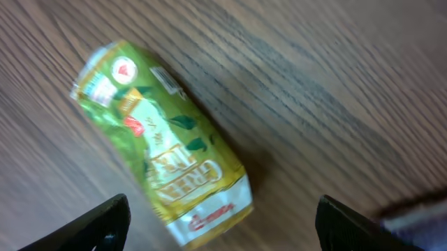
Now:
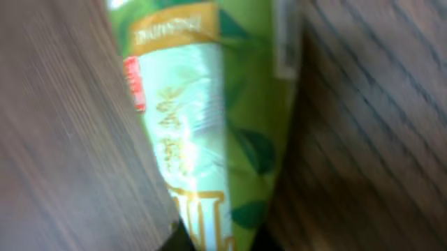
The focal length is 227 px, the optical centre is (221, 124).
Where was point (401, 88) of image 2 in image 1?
[234, 103]
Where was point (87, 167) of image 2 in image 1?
[48, 205]
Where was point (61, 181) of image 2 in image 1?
[21, 226]
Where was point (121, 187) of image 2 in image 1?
[82, 209]
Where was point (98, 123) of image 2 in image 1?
[52, 166]
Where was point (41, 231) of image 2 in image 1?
out of view
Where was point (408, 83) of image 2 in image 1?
[236, 100]
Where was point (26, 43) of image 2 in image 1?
out of view
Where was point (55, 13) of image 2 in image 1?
out of view
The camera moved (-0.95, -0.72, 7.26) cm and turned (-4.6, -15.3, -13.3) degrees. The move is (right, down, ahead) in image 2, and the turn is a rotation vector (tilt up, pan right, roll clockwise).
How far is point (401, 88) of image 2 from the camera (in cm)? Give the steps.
Same point in image 1: (234, 103)
Lens distortion: small
Corrected for the turn = (234, 103) rotated by (4.6, 15.3, 13.3) degrees = (304, 94)
Disparity in x = 304 - 401 = -97 px
Pixels from centre = 304 - 221 = 83 px
Depth = (focal length · move right - pixels from centre · move ahead) / disparity = (227 · (-0.95) - 83 · 7.26) / (-97) = (-215.65 - 602.58) / (-97) = -818.23 / (-97) = 8.4 cm
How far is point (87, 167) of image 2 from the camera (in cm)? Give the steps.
Same point in image 1: (48, 205)
Lens distortion: small
Corrected for the turn = (48, 205) rotated by (4.6, 15.3, 13.3) degrees = (122, 146)
Disparity in x = 122 - 87 = 35 px
Pixels from centre = 122 - 221 = -99 px
Depth = (focal length · move right - pixels from centre · move ahead) / disparity = (227 · (-0.95) - (-99) · 7.26) / 35 = (-215.65 - (-718.74)) / 35 = 503.09 / 35 = 14.4 cm
